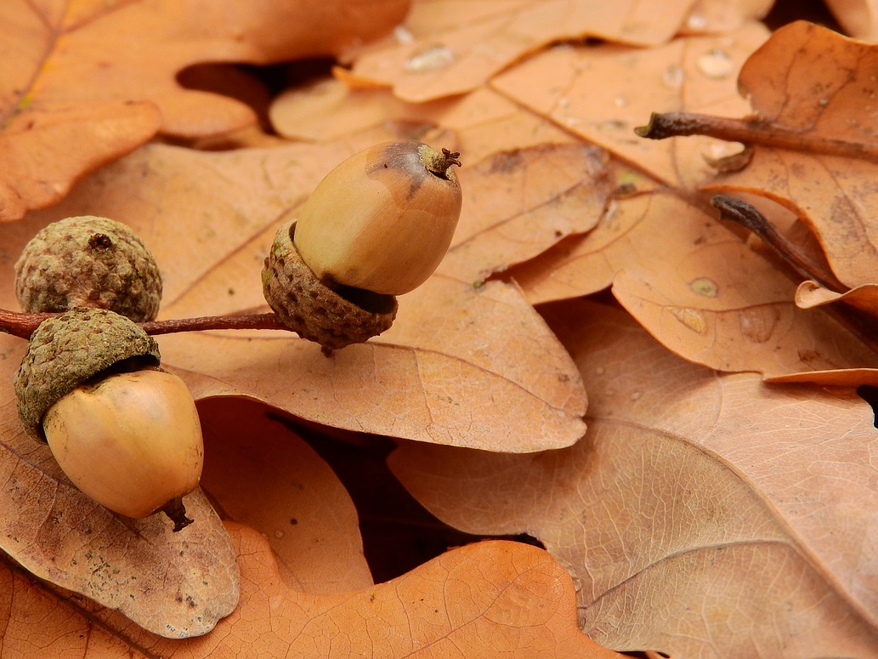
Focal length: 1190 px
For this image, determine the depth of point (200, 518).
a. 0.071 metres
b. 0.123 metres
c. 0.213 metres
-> b
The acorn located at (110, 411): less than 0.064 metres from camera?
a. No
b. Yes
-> a
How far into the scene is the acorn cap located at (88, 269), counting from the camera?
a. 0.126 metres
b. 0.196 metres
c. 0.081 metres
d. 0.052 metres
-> a
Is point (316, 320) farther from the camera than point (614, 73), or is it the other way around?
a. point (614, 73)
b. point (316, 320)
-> a
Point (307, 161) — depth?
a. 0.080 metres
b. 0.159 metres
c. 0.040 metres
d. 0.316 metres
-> b
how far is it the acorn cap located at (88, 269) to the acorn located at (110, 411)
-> 0.020 metres
